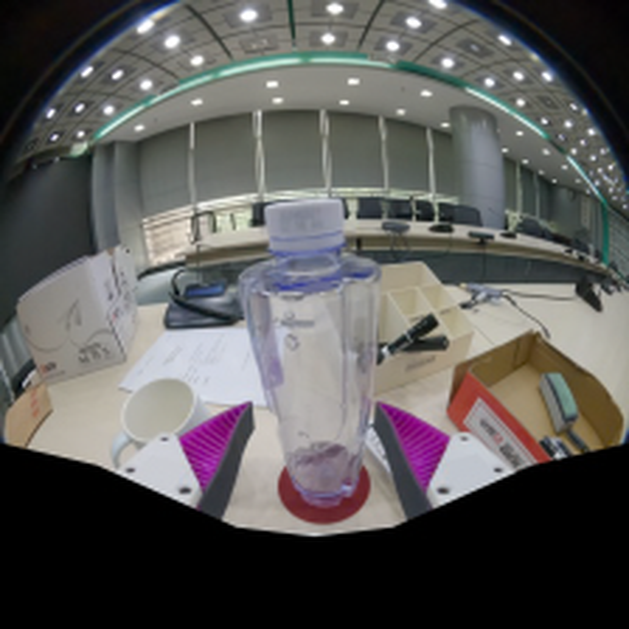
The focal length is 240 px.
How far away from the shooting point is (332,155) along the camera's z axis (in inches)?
171.82

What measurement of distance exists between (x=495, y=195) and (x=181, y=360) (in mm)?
4730

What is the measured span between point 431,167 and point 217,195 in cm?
499.3

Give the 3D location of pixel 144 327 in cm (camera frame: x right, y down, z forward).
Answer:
(-43.5, 3.5, 51.0)

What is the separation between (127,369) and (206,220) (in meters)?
4.527

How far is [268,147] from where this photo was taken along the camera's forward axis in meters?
4.051

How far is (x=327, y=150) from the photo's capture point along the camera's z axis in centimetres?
428.7

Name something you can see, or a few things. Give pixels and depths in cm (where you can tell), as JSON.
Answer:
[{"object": "round red coaster", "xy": [293, 504], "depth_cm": 17.8}, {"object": "worktop", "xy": [231, 419]}]

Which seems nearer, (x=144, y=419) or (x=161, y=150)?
(x=144, y=419)

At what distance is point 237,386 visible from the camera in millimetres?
334

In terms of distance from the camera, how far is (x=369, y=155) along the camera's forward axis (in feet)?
14.685

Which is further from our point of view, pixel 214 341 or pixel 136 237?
pixel 136 237

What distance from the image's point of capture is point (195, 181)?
398.7cm

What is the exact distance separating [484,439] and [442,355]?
0.152 metres

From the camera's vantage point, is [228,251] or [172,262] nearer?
[228,251]

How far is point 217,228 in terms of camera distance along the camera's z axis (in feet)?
14.745

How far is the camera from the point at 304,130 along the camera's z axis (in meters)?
4.011

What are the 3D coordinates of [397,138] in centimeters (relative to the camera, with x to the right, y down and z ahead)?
(187.3, -401.3, 434.0)
